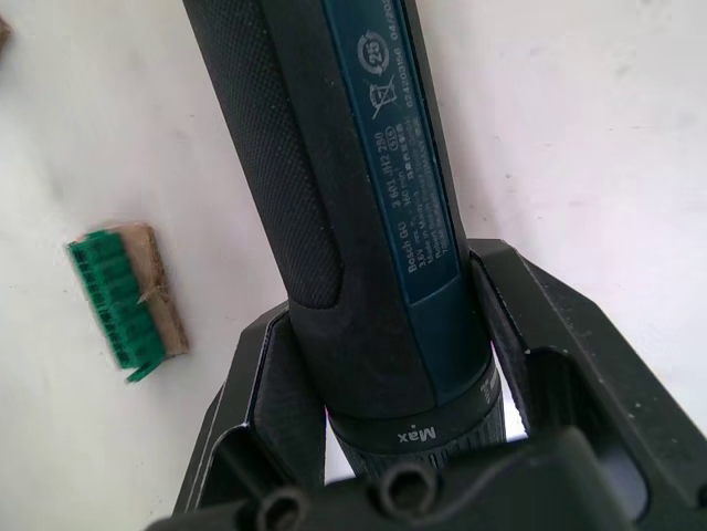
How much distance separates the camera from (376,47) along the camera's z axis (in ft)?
0.197

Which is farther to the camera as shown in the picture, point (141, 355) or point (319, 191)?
point (141, 355)

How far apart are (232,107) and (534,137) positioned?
0.081 m

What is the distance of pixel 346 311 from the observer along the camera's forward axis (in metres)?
0.069

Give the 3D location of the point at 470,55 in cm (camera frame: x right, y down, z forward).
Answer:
(2.9, -5.2, 10.9)

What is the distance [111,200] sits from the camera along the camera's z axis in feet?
0.440

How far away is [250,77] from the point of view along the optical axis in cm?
6.1

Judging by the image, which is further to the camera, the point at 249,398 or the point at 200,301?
the point at 200,301

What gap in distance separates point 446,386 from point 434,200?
3.1cm

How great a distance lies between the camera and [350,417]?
7.9 centimetres

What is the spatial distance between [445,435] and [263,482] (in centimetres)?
3.2

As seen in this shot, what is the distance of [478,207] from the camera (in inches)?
4.77

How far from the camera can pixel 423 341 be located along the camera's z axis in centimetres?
7.0

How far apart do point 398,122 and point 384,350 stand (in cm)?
3.5

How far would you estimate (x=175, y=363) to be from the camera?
149mm

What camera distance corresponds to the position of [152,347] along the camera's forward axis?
14.4 centimetres

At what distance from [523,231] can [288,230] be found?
0.078 meters

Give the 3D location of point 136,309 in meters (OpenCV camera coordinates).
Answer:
(-0.070, 0.015, 0.139)

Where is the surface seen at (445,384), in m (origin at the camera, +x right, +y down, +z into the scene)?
(0.015, 0.021, 0.074)

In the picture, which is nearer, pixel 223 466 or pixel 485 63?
pixel 223 466

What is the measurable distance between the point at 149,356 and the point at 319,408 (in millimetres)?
86
